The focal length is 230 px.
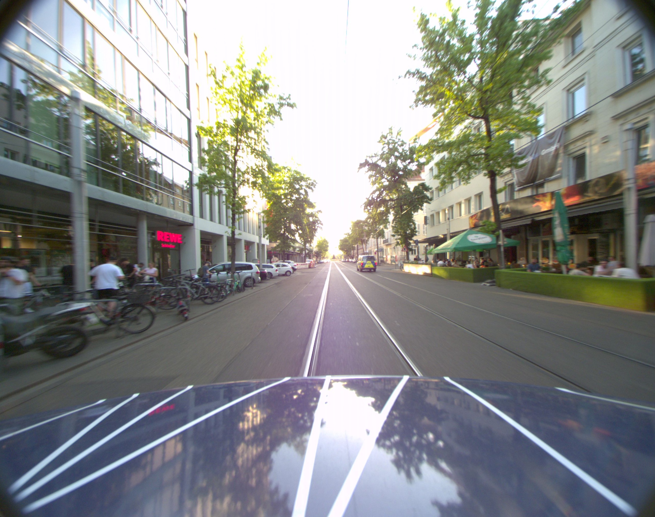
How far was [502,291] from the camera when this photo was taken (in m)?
10.7

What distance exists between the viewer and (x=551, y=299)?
8580mm

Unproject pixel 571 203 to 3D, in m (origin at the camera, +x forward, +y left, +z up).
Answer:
(10.76, -11.36, 2.70)

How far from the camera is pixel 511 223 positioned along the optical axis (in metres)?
14.3

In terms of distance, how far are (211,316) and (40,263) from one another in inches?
357

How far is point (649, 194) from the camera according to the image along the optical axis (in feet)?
26.3

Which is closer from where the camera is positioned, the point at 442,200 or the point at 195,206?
the point at 195,206

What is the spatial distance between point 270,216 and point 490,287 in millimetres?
22804

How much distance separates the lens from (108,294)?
6414 mm

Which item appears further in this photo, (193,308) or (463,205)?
(463,205)

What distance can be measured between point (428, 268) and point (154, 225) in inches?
788

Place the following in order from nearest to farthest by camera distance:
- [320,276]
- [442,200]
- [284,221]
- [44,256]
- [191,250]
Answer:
[44,256]
[191,250]
[320,276]
[284,221]
[442,200]

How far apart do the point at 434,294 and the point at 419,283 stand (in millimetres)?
4538

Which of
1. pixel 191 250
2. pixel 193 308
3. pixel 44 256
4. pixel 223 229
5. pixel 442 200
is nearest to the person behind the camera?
pixel 193 308

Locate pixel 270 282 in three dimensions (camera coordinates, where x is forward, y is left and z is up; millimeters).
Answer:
(18592, 4692, -1765)

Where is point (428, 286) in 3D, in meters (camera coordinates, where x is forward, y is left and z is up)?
(12.87, -5.58, -1.44)

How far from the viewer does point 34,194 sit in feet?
24.9

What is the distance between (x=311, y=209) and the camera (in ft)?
152

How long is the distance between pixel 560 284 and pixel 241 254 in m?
22.9

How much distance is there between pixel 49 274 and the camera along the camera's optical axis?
1061cm

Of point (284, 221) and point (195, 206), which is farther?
point (284, 221)

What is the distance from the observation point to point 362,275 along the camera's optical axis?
23.1 meters

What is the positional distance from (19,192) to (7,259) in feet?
12.6
